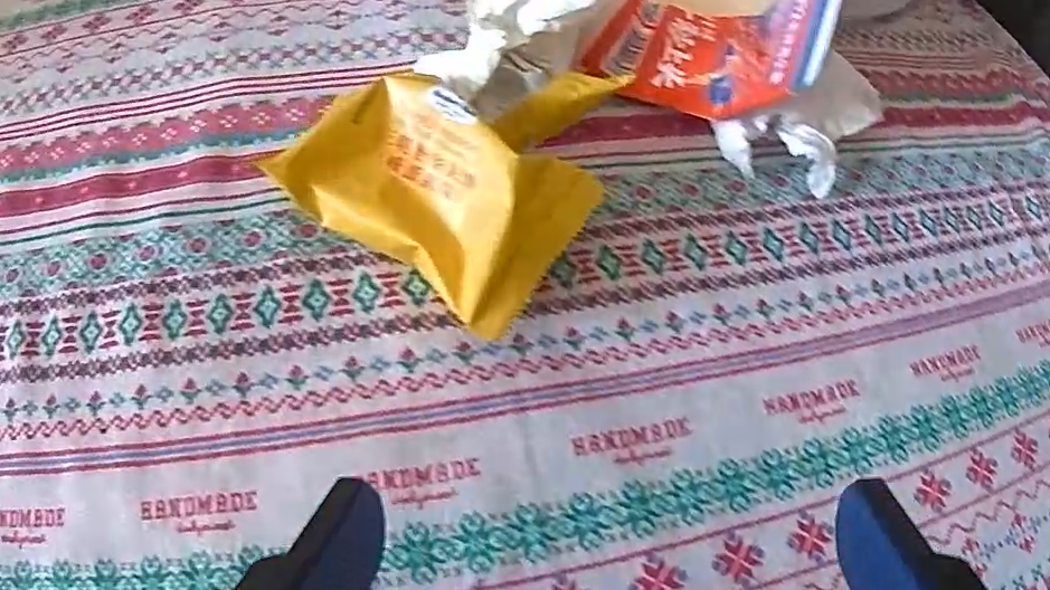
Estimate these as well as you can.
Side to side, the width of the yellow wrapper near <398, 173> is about 2 inches.
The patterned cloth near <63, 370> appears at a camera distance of 7 inches.
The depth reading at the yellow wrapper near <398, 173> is 9 inches.
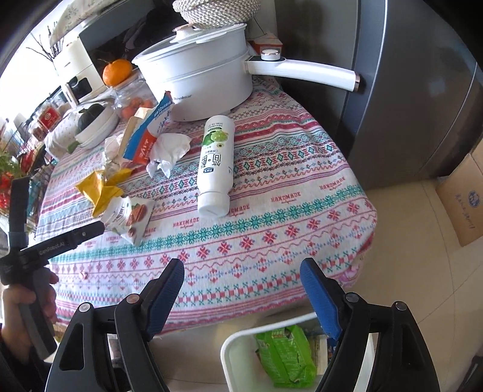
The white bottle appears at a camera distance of 9 inches.
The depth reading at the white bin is 9 inches.
